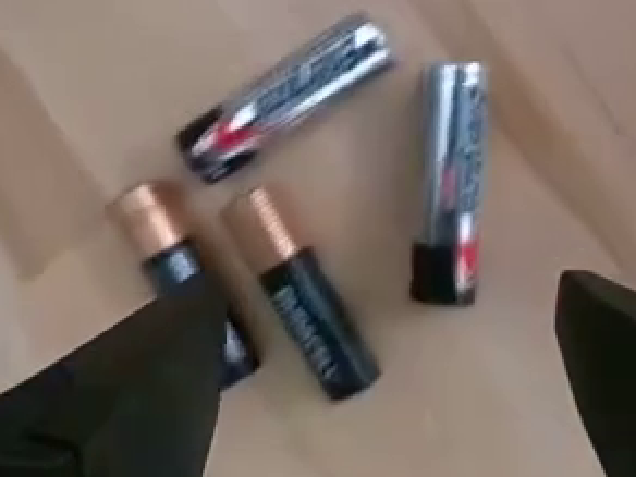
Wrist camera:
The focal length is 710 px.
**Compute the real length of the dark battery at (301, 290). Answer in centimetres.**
approximately 5.0 cm

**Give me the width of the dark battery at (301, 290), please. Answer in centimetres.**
approximately 1.3 cm

